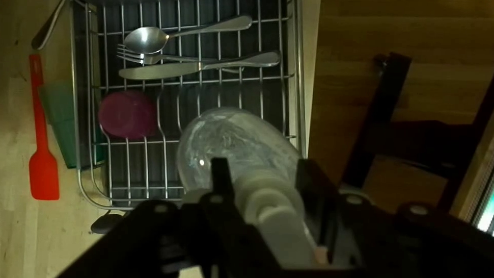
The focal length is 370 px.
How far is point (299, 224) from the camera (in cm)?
14.0
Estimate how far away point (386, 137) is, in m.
1.042
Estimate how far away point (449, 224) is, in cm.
11.2
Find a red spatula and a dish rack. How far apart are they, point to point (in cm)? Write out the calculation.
Red spatula: pixel (44, 172), depth ≈ 66.8 cm
Dish rack: pixel (136, 177), depth ≈ 59.9 cm
Gap in the image plane ≈ 17.6 cm
Depth gap = 66.8 - 59.9 = 6.9 cm
Distance = sqrt(gap in the image plane^2 + depth gap^2) = sqrt(17.6^2 + 6.9^2) = 18.9 cm
